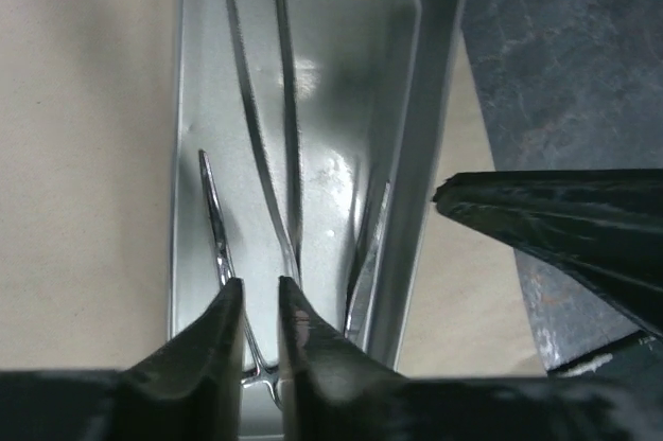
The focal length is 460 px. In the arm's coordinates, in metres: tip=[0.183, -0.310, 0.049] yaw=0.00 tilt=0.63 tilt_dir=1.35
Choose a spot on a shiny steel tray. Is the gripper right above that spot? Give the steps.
Shiny steel tray: pixel (372, 23)
Where the gripper would land: (246, 254)
Gap right in the image ≈ 0.047 m
Gap up in the image ≈ 0.086 m
Image right, in the arm's axes = (cos(yaw), sin(yaw)) = (cos(0.00), sin(0.00)) = (1.000, 0.000)
Image up, in the arm's axes = (-sin(yaw), cos(yaw)) = (0.000, 1.000)
Move = gap right * image right + gap up * image up = 0.047 * (1.000, 0.000) + 0.086 * (0.000, 1.000) = (0.047, 0.086) m
Goal = tip + move = (0.183, -0.310) + (0.047, 0.086) = (0.230, -0.224) m
Distance to move = sqrt(0.047^2 + 0.086^2) = 0.098 m
Lined up (within 0.02 m)? 0.098 >= 0.02, so no
